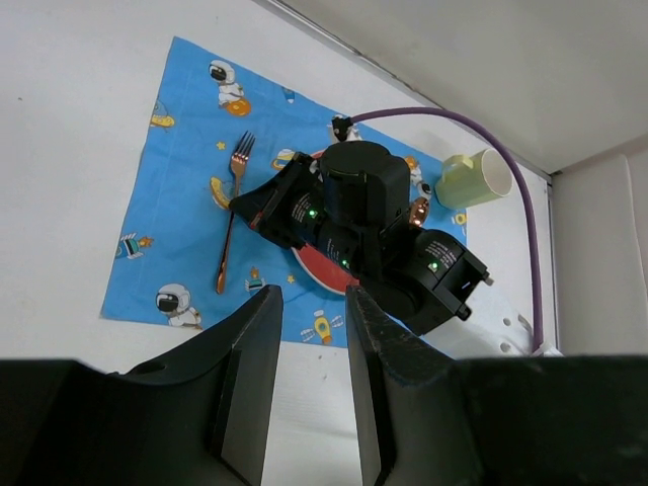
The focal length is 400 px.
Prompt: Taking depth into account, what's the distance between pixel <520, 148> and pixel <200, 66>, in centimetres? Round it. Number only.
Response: 72

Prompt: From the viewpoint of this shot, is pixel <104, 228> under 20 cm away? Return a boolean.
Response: false

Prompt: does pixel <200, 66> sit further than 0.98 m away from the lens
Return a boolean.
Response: false

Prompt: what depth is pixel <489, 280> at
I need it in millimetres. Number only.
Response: 337

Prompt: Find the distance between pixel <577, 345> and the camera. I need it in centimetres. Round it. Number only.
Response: 84

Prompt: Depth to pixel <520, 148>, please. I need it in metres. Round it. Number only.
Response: 0.90

